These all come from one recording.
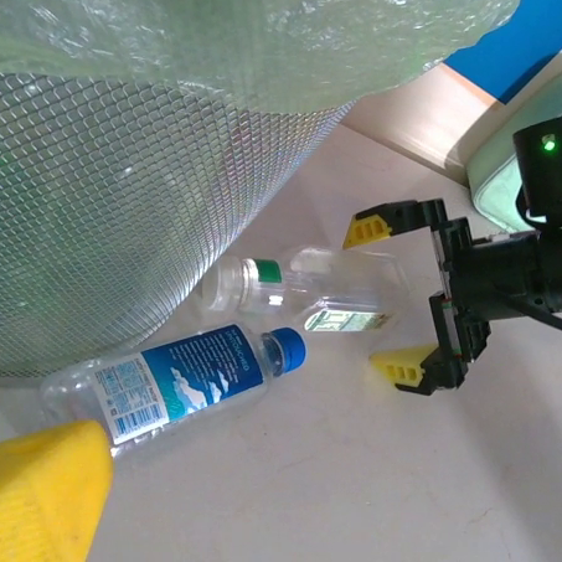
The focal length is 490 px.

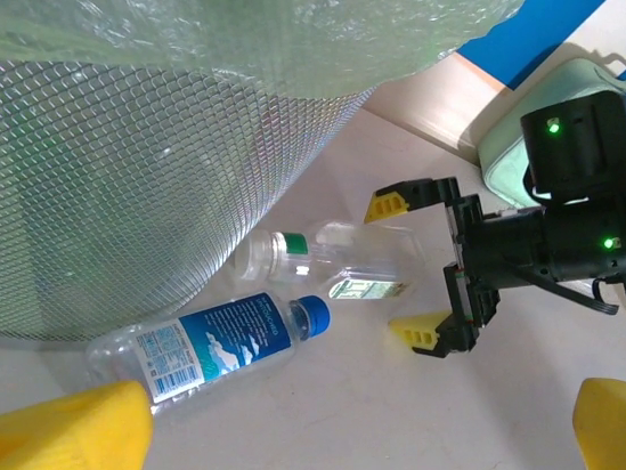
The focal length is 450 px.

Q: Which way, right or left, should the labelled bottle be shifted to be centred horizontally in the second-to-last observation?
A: right
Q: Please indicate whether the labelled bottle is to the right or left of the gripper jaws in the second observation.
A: left
